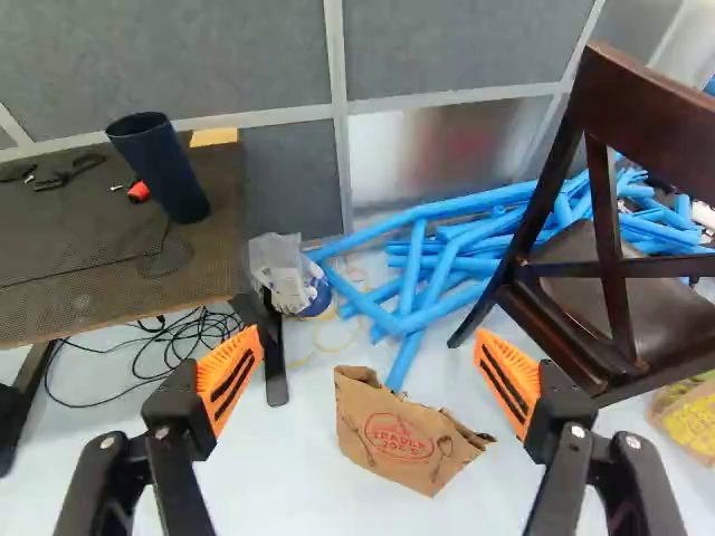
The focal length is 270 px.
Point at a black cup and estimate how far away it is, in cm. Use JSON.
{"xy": [142, 136], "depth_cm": 36.9}
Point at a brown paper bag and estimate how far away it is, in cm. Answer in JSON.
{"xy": [416, 446], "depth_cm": 67.1}
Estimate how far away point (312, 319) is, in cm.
108.1
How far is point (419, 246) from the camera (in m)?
1.103
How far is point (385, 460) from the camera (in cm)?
73.0
